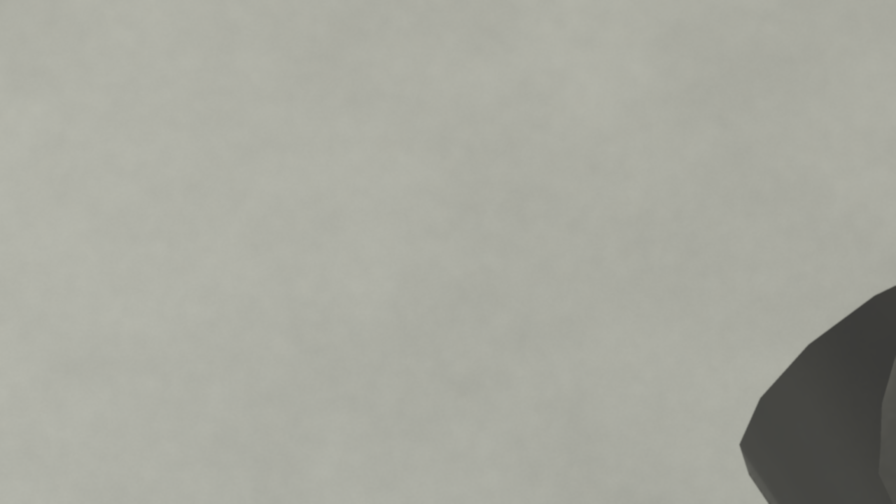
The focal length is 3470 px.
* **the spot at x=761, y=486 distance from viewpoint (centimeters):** 84
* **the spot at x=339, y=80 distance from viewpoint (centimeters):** 109
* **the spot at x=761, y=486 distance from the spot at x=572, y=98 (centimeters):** 27
